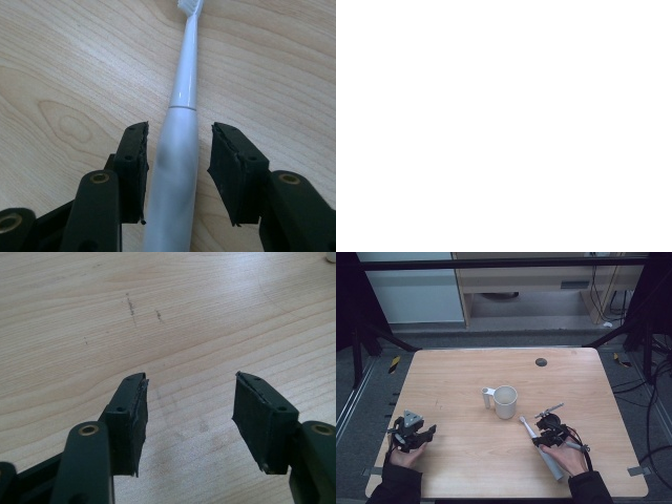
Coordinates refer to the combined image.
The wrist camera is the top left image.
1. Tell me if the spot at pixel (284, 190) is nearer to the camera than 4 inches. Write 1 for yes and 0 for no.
1
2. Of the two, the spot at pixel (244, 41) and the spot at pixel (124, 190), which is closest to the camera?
the spot at pixel (124, 190)
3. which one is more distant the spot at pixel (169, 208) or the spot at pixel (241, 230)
the spot at pixel (241, 230)
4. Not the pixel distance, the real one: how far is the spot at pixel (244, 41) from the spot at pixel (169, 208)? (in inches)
4.4 inches
